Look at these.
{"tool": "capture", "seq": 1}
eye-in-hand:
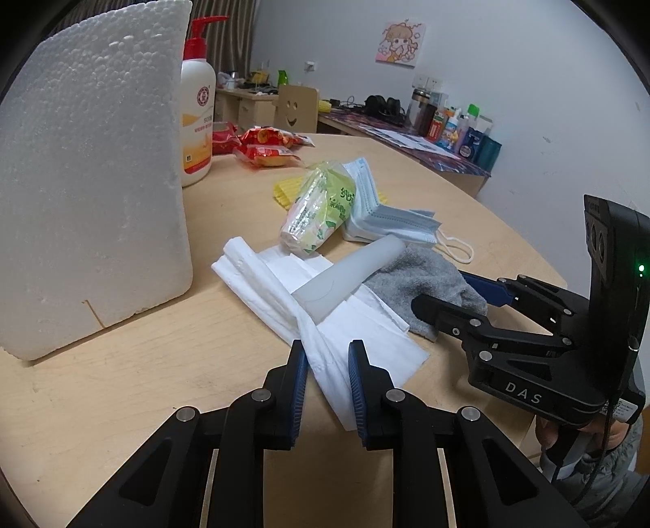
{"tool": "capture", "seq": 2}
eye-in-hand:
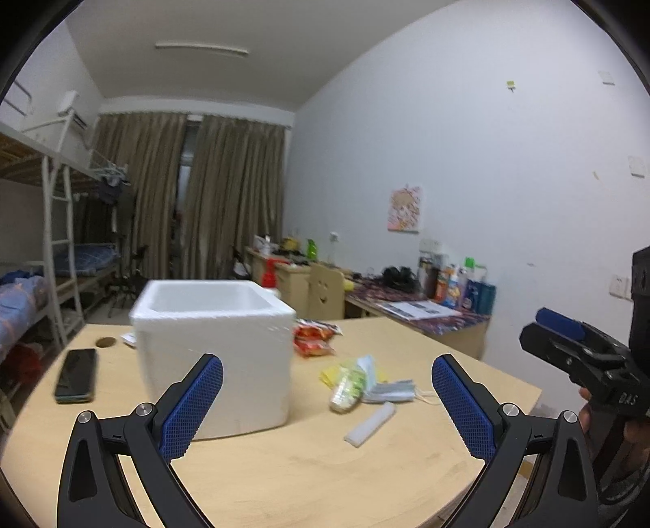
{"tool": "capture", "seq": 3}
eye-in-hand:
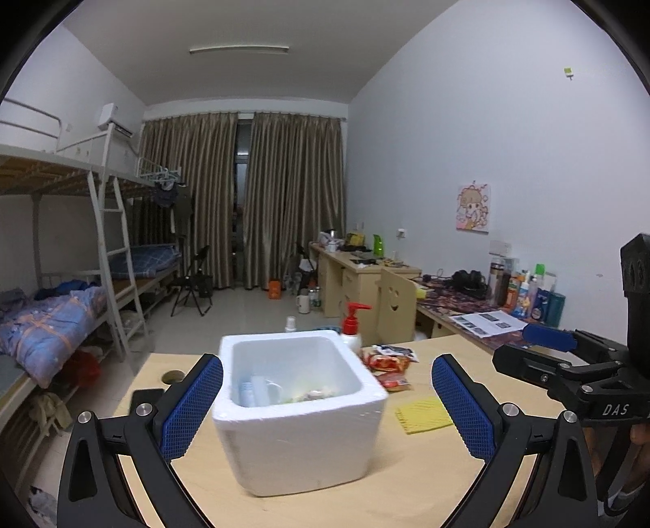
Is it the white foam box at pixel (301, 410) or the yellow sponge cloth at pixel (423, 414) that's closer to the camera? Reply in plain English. The white foam box is nearer the lens.
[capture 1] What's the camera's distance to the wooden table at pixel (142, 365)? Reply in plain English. Looks like 0.101 metres.
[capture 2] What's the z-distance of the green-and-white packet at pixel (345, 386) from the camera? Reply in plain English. 0.343 metres.
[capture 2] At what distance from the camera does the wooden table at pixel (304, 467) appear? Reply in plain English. 0.219 metres, roughly.
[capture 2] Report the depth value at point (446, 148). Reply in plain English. Depth: 1.224 metres.
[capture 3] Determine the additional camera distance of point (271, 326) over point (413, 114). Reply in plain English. 0.663 metres farther.
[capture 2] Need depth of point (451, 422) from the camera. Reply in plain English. I'd say 0.305 metres.
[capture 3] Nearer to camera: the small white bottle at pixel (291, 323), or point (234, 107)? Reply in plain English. The small white bottle at pixel (291, 323) is nearer the lens.
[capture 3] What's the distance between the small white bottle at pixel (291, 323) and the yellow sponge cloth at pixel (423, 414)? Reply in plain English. 0.322 metres
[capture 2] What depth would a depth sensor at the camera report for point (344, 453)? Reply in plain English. I'd estimate 0.248 metres.
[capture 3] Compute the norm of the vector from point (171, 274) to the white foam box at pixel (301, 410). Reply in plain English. Somewhere around 3.594 metres.
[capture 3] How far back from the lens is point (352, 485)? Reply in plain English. Roughly 0.256 metres.
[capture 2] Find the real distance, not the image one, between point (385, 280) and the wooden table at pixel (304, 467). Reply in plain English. Approximately 1.292 metres.
